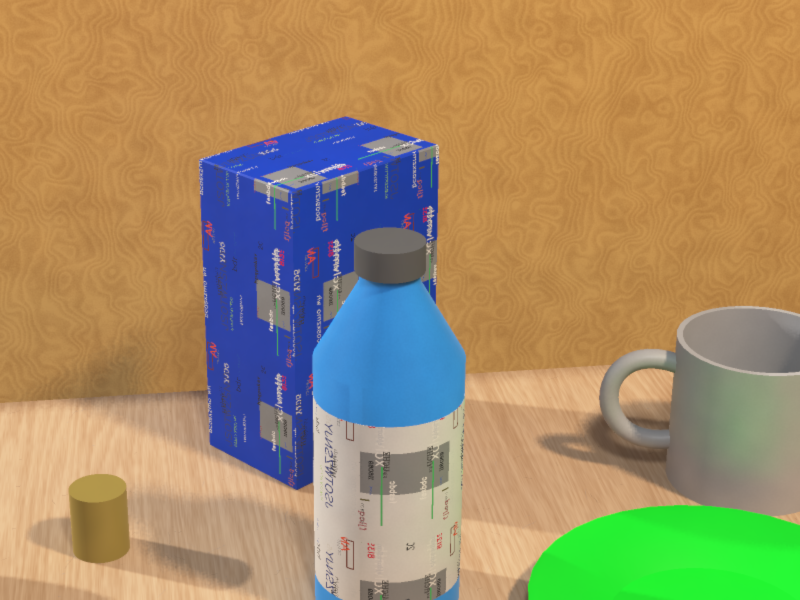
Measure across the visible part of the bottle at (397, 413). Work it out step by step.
True span ~ 6.4 cm
Edges: (313, 413), (464, 413)
Span in the image = 464 - 313 = 151 px
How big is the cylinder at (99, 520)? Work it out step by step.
True span ~ 4.1 cm
Edges: (96, 474), (102, 562)
Span in the image = sqrt((102 - 96)**2 + (562 - 474)**2) = 88 px
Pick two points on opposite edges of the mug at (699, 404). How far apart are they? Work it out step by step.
True span ~ 9.8 cm
Edges: (699, 312), (699, 503)
Span in the image = 503 - 312 = 191 px
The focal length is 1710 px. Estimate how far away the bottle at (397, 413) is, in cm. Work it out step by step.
Distance = focal length * true span / span in the image = 1710 * 6.4 / 151 = 72.5 cm
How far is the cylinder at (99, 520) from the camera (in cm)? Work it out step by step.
Distance = focal length * true span / span in the image = 1710 * 4.1 / 88 = 79.7 cm
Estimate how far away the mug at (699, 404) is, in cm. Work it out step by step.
Distance = focal length * true span / span in the image = 1710 * 9.8 / 191 = 87.7 cm
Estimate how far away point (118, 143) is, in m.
1.04
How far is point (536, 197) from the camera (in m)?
1.10
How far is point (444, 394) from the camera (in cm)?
71.2
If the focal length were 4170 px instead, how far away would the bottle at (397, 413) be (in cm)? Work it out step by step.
Distance = focal length * true span / span in the image = 4170 * 6.4 / 151 = 176.7 cm
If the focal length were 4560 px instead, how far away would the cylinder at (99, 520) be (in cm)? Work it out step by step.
Distance = focal length * true span / span in the image = 4560 * 4.1 / 88 = 212.5 cm
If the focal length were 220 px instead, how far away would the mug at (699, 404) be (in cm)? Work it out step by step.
Distance = focal length * true span / span in the image = 220 * 9.8 / 191 = 11.3 cm
